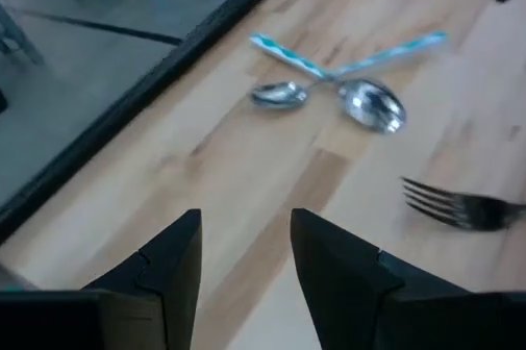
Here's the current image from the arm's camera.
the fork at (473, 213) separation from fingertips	181mm
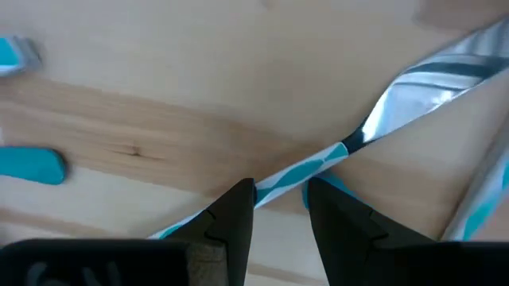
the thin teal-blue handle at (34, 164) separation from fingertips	108mm
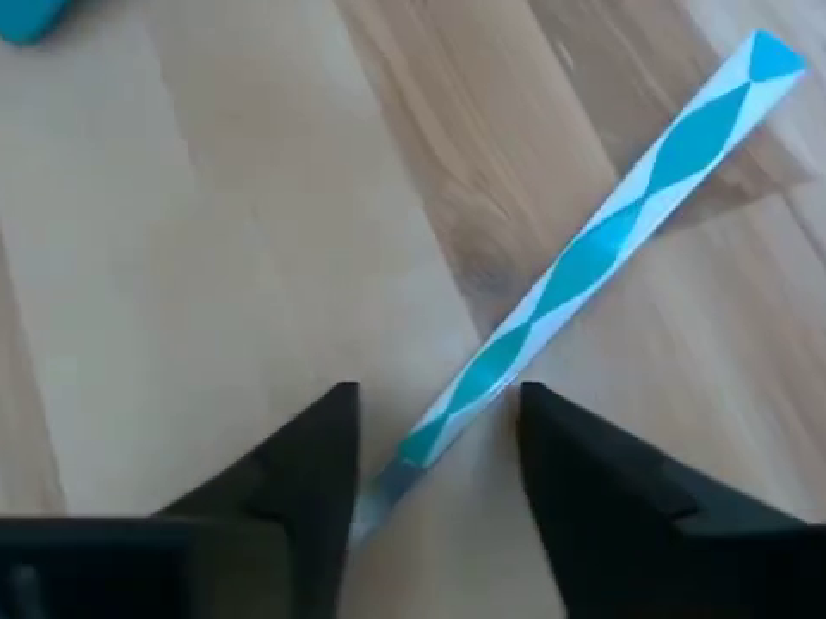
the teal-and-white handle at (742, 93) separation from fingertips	87mm
